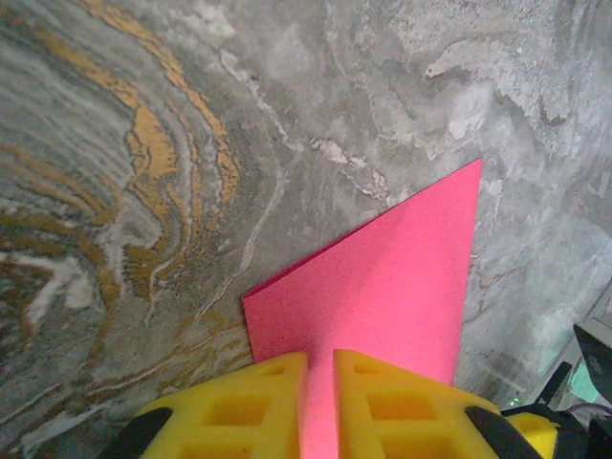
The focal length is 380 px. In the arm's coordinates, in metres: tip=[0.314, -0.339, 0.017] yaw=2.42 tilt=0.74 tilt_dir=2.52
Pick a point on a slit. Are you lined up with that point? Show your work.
Slit: pixel (320, 368)
Where the gripper would land if it went straight down: (311, 367)
Gap right in the picture ≈ 0.003 m
Gap up in the picture ≈ -0.002 m
Picture right, in the arm's axes = (cos(yaw), sin(yaw)) = (cos(2.42), sin(2.42)) = (-0.751, 0.661)
Picture up, in the arm's axes = (-sin(yaw), cos(yaw)) = (-0.661, -0.751)
Move = gap right × picture right + gap up × picture up = 0.003 × (-0.751, 0.661) + (-0.002) × (-0.661, -0.751) = (-0.001, 0.003) m
New position = tip + move = (0.314, -0.339) + (-0.001, 0.003) = (0.313, -0.336) m
Length of the move = √((-0.001)² + 0.003²) = 0.003 m
Lined up (within 0.02 m)? 0.003 < 0.02, so yes
